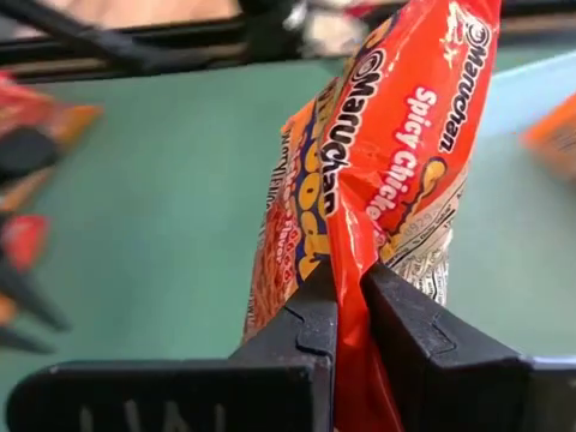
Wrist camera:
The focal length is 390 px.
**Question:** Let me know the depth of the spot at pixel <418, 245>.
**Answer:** I'd estimate 11 centimetres.

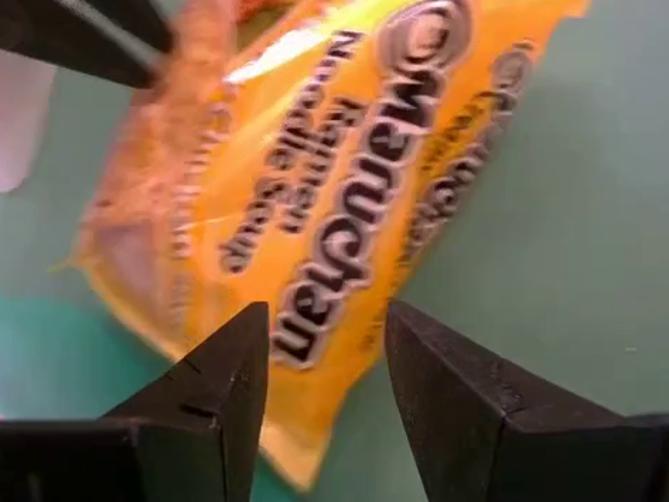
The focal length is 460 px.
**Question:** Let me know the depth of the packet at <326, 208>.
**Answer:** I'd estimate 12 centimetres.

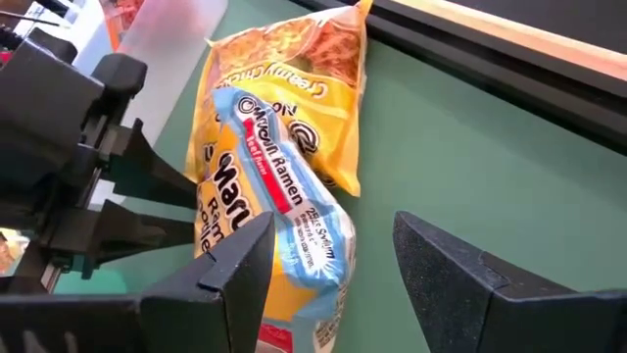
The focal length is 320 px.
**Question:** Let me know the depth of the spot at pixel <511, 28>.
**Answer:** I'd estimate 16 centimetres.

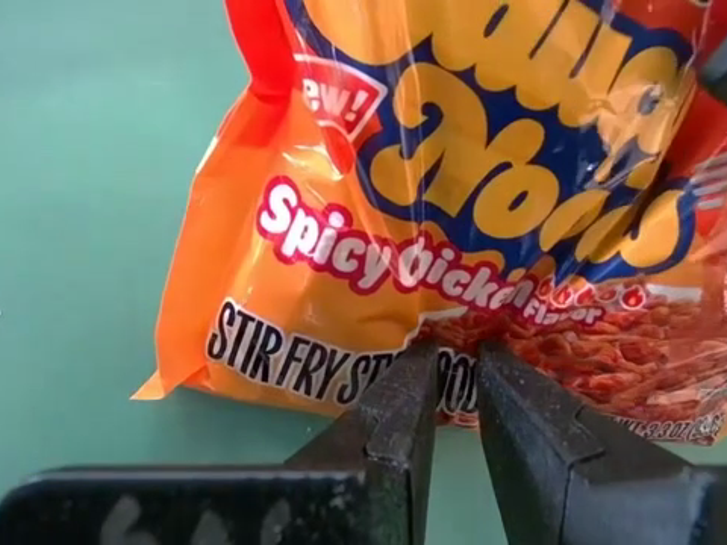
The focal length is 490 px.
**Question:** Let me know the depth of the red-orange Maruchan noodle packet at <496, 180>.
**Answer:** I'd estimate 8 centimetres.

